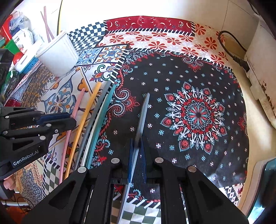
Input: Distance from camera: which is greater, the tablecloth at (198, 72) or point (131, 134)? Reply in plain English.
Output: Of the tablecloth at (198, 72) and point (131, 134), the one sitting further away is the tablecloth at (198, 72).
Input: I want to know how far the grey chopstick at (142, 116) is from the camera. No need to be exact. Reply in plain English.
Output: From where the picture was taken, the grey chopstick at (142, 116) is about 14 cm away.
Input: Let me know the depth of point (162, 98). No need to be exact. Reply in plain English.
Output: Judging by eye, point (162, 98) is 14 cm from the camera.
